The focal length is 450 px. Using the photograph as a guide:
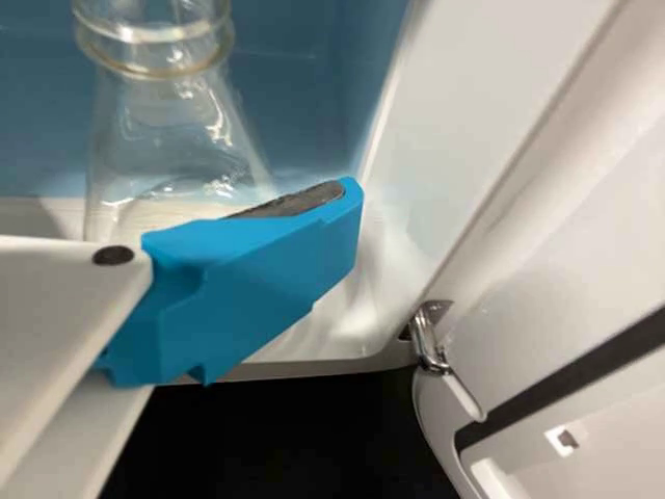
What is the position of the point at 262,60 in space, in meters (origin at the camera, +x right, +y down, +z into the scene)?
(-0.043, -0.122, 0.294)

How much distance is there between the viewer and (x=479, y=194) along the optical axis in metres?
0.113

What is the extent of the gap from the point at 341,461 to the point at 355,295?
71 millimetres

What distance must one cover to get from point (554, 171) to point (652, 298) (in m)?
0.032

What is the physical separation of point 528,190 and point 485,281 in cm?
3.5

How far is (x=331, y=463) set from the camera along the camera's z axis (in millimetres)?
194

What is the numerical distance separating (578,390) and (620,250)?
0.041 metres

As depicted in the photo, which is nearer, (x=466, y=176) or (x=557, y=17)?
(x=557, y=17)

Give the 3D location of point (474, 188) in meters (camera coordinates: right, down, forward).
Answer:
(0.037, -0.016, 0.115)

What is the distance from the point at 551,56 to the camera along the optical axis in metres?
0.087

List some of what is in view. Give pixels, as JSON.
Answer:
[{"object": "clear glass conical flask", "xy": [157, 135]}]

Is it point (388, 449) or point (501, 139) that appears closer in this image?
point (501, 139)

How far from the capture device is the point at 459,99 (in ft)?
0.404

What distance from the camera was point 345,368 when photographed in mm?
200

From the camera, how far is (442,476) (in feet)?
0.647

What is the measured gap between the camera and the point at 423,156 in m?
0.148

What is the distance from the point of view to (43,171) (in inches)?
8.87

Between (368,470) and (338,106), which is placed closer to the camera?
(368,470)
